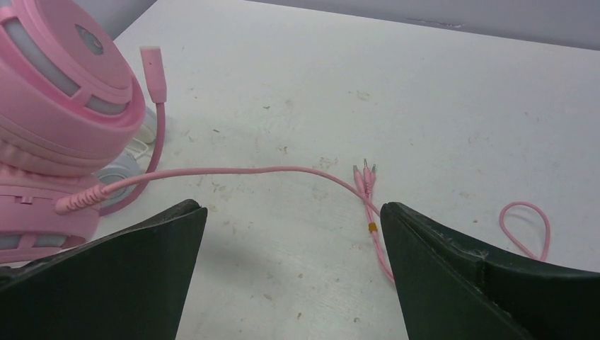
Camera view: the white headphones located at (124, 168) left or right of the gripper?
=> Left
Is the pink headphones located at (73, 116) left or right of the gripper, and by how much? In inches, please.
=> Left: 3.7 inches
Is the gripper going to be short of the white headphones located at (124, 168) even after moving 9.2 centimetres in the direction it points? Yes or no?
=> Yes
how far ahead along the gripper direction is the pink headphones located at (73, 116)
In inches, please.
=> 0.8 inches
